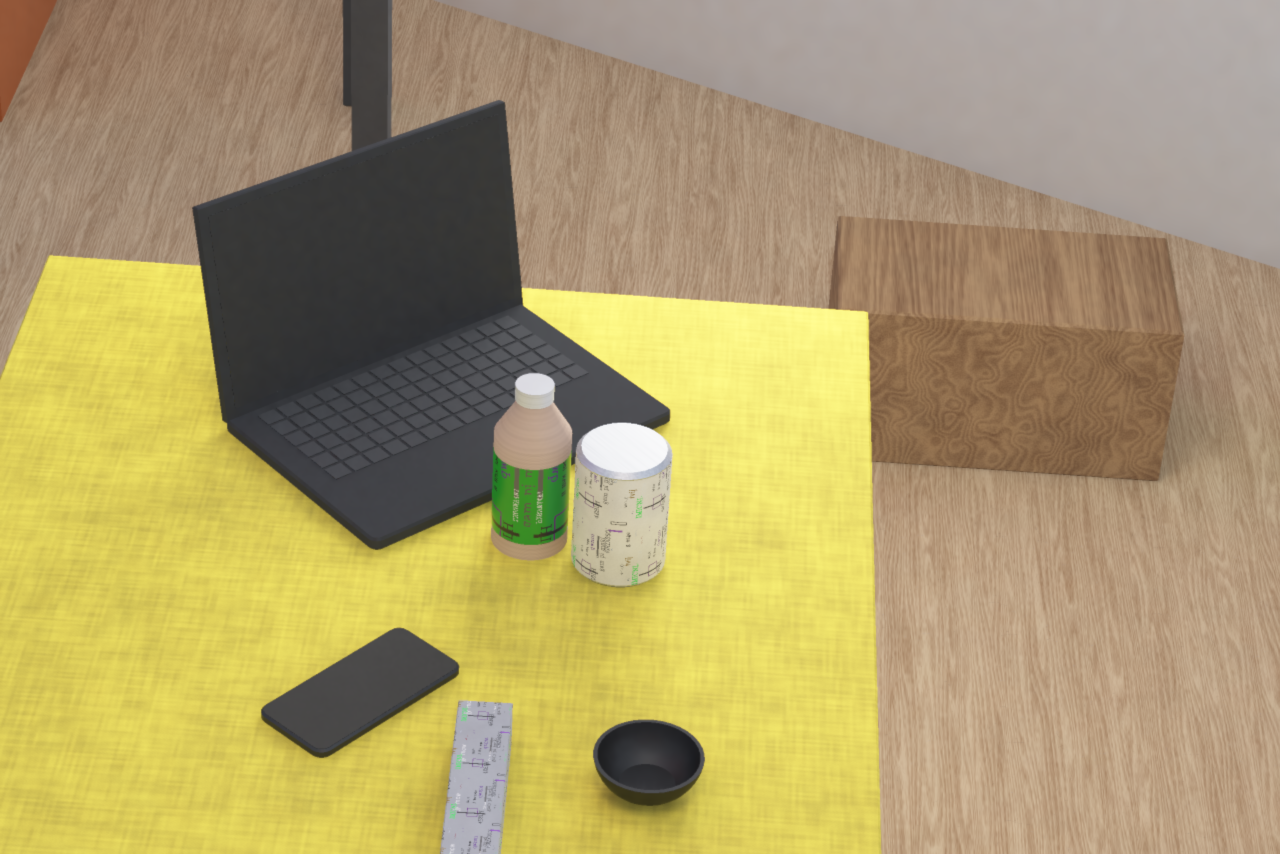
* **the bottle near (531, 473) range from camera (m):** 2.4
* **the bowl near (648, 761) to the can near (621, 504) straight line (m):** 0.2
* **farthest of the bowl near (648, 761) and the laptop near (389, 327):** laptop
